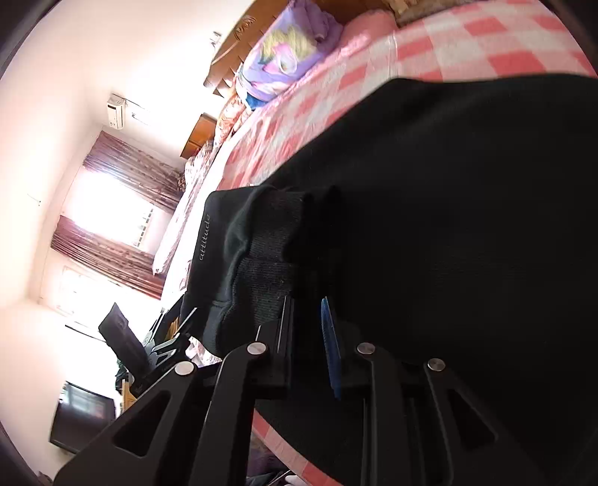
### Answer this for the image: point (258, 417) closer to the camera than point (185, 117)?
yes

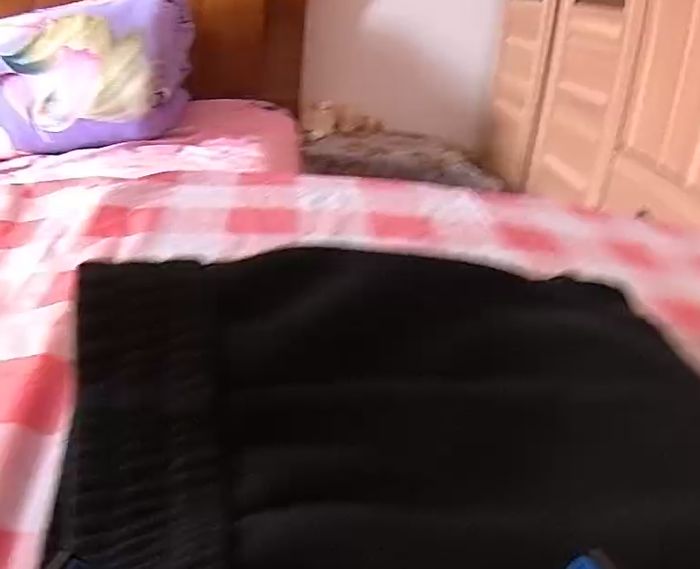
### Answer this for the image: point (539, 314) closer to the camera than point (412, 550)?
no

